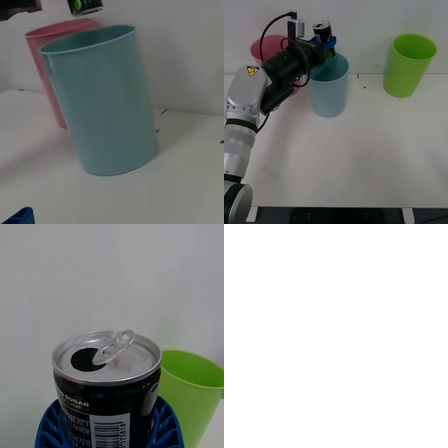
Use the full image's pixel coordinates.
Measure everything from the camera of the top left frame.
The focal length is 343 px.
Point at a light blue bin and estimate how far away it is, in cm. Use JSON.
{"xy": [102, 101], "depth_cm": 51.5}
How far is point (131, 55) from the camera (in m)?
0.517
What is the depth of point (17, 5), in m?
0.425
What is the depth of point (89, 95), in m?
0.508
